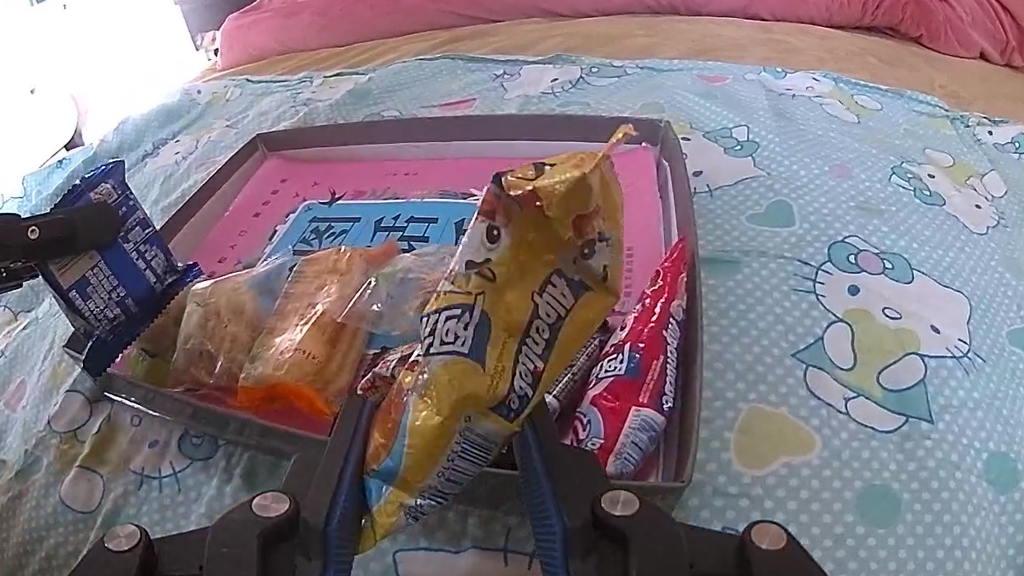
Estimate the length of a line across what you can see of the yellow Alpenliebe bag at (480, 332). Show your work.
Physical span ≈ 3.4 cm
Edges: (425, 304), (562, 375)
Span in pixels = √((562 − 425)² + (375 − 304)²) = 154 px
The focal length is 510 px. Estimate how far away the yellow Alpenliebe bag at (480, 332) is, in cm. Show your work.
Depth = focal length × physical span ÷ span in pixels = 510 × 3.4 ÷ 154 = 11.3 cm
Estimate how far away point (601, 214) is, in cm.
10.2
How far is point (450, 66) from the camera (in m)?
0.469
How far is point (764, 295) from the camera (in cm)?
20.2
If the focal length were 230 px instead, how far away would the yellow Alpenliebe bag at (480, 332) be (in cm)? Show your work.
Depth = focal length × physical span ÷ span in pixels = 230 × 3.4 ÷ 154 = 5.1 cm
